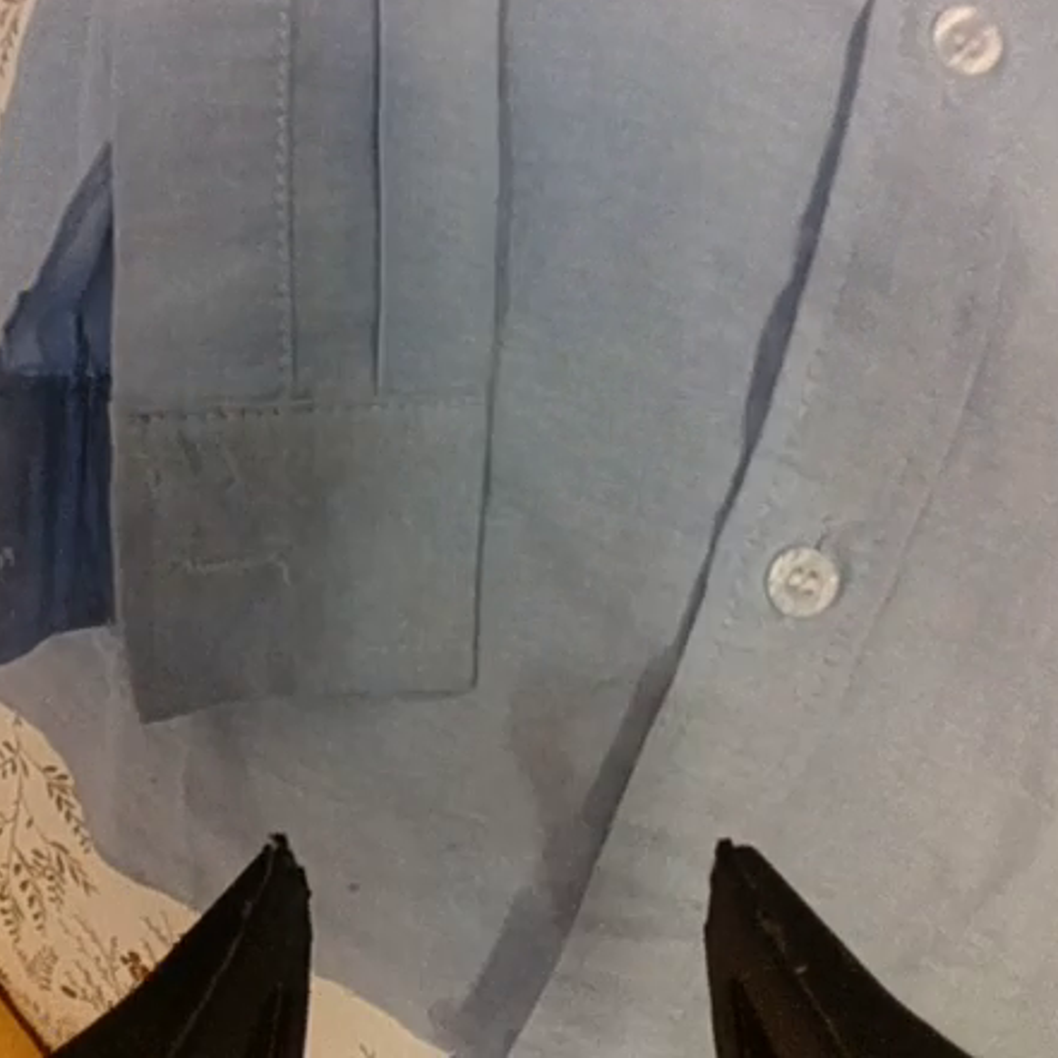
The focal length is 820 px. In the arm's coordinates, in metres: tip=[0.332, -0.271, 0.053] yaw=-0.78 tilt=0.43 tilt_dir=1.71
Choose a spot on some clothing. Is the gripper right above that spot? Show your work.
Clothing: at (879, 296)
Spot straight below the gripper: (609, 708)
Gap right in the picture ≈ 0.042 m
Gap up in the picture ≈ 0.073 m
Picture right, in the arm's axes = (cos(yaw), sin(yaw)) = (cos(-0.78), sin(-0.78)) = (0.711, -0.703)
Picture up, in the arm's axes = (-sin(yaw), cos(yaw)) = (0.703, 0.711)
Move = gap right × picture right + gap up × picture up = 0.042 × (0.711, -0.703) + 0.073 × (0.703, 0.711) = (0.081, 0.022) m
Goal = tip + move = (0.332, -0.271) + (0.081, 0.022) = (0.413, -0.249) m
Length of the move = √(0.081² + 0.022²) = 0.084 m
Lined up (within 0.02 m)? 0.084 ≥ 0.02, so no
